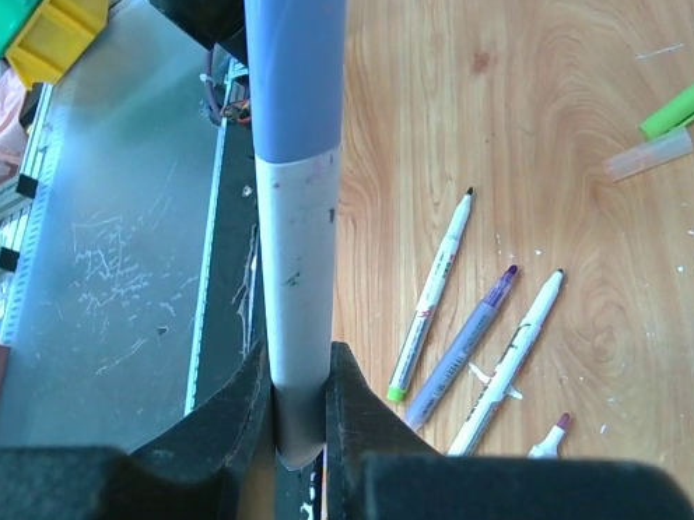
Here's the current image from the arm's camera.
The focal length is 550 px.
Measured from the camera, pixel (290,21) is 0.07 metres away.
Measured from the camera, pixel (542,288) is 0.28 metres away.
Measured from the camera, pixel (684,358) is 0.24 metres away.
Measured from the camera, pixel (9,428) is 0.56 metres away.
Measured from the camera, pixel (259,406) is 0.10 metres away.
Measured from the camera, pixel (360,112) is 0.42 metres away.
